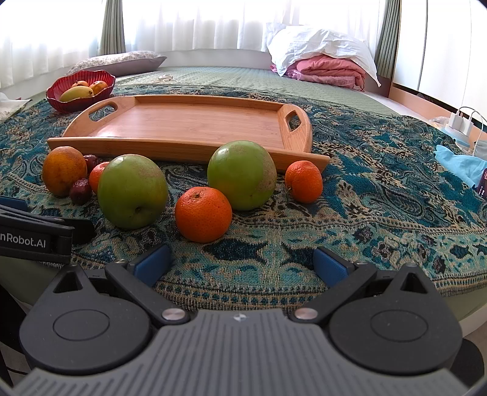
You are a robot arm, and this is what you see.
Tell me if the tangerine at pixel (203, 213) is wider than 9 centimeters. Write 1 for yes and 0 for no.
0
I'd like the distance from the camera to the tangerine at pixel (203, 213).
The range from the camera to the tangerine at pixel (203, 213) is 14.5 centimeters.
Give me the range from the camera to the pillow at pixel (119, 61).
Looking through the camera, the pillow at pixel (119, 61) is about 109.0 centimeters away.
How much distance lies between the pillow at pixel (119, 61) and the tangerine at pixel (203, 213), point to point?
The distance of the pillow at pixel (119, 61) from the tangerine at pixel (203, 213) is about 147.0 centimeters.
